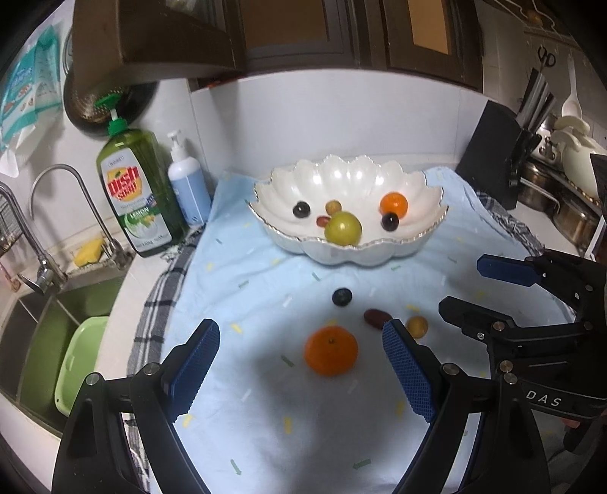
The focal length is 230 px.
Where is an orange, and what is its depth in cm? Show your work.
Pixel: (331, 350)
Endpoints: (312, 370), (350, 332)
Size in the image = √((350 - 312)² + (370 - 332)²) = 54 px
True size ≈ 4.5 cm
Depth = focal length × true size / size in the image = 230 × 4.5 / 54 = 19.2 cm
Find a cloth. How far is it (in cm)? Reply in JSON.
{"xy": [243, 274], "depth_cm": 29.6}
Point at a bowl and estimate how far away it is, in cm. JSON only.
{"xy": [342, 251], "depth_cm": 23.1}
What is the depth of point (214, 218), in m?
0.398
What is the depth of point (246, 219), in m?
0.403
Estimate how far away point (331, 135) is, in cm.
40.7
